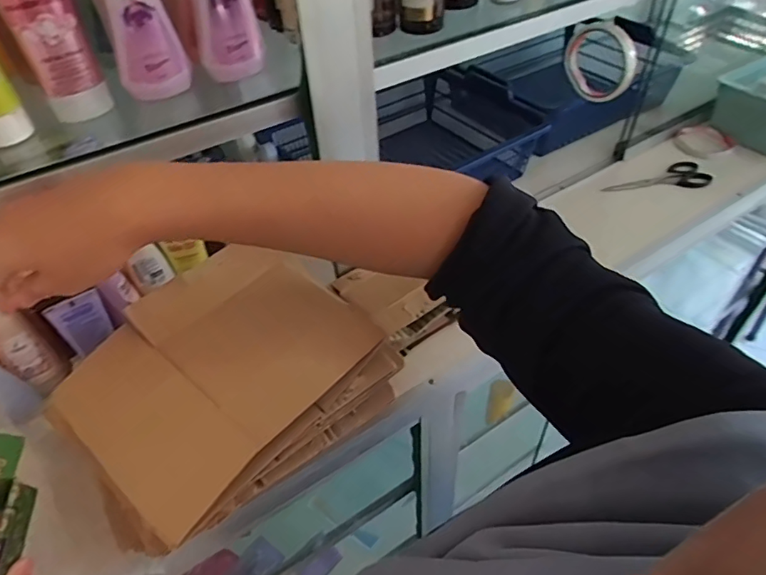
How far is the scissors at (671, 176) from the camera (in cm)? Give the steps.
Edges: (604, 188), (710, 183)
True size across the view: about 15.7 cm
Apparent size = sqrt((710 - 604)^2 + (188 - 183)^2) = 106 px
Focal length: about 510 px
Depth = focal length * true size / apparent size = 510 * 15.7 / 106 = 75.5 cm
